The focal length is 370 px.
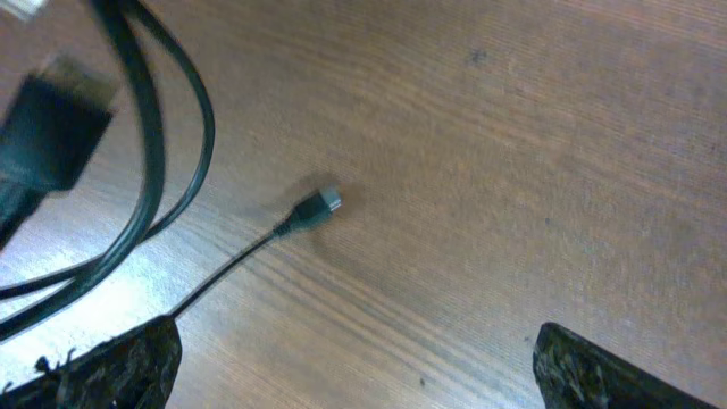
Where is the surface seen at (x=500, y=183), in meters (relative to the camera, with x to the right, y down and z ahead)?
(0.097, -0.014, 0.255)

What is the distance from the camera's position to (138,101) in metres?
0.321

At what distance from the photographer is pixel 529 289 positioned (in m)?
0.249

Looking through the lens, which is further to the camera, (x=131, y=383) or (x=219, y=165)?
(x=219, y=165)

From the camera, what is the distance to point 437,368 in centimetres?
26.0

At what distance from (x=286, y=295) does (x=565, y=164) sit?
22.2 cm

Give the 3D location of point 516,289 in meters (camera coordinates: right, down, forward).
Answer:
(0.106, 0.058, 0.251)

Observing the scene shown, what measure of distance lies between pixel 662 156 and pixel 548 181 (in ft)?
0.231

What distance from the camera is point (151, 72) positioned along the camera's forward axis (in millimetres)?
320

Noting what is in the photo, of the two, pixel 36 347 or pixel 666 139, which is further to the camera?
pixel 36 347

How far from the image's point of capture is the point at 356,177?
0.277m

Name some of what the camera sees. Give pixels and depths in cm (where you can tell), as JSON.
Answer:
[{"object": "blocky black connector", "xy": [51, 125]}, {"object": "small plug", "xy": [324, 205], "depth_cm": 27.9}]

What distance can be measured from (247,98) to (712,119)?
0.323 m

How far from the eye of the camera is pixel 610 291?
0.238m

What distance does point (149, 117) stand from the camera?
0.317m

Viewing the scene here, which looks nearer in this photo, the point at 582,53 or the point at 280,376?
the point at 582,53

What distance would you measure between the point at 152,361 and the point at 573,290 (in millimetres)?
248

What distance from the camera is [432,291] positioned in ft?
0.861
